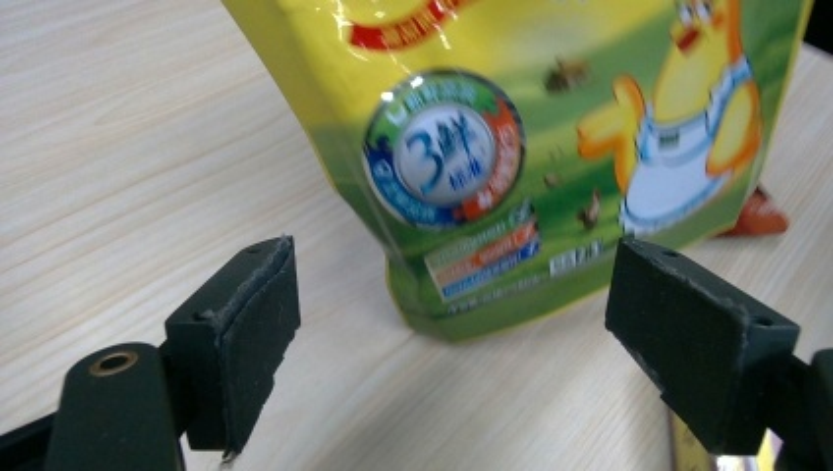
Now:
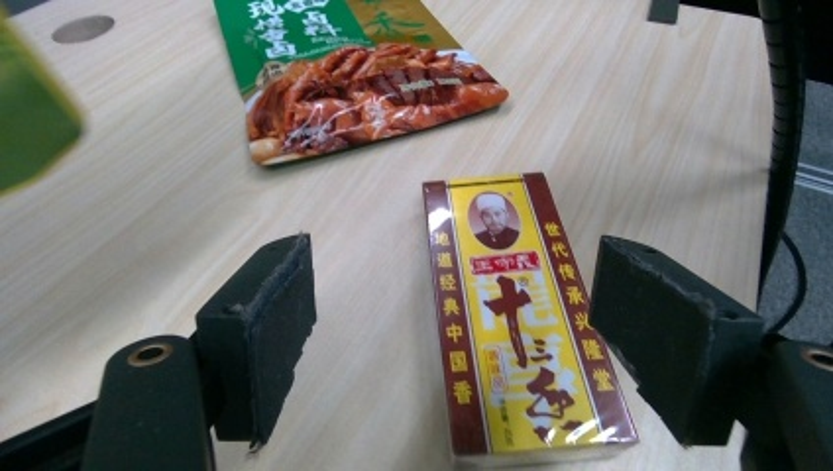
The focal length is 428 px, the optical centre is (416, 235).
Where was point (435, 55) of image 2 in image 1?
hidden
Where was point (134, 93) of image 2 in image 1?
hidden
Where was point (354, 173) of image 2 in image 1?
hidden
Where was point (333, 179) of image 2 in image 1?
hidden
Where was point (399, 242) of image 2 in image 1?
[630, 407]
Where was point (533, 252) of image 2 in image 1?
out of view
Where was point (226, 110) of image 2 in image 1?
hidden
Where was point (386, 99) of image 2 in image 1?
hidden
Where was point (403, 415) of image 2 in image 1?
out of view
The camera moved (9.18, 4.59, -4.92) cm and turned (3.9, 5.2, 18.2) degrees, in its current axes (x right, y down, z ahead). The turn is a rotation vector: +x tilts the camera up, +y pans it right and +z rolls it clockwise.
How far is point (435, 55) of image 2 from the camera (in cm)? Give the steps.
Same point in image 1: hidden, so can't triangulate
Depth by eye: about 30.2 cm
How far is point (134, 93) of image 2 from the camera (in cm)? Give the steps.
Same point in image 1: hidden, so can't triangulate
Depth by eye: about 30.0 cm
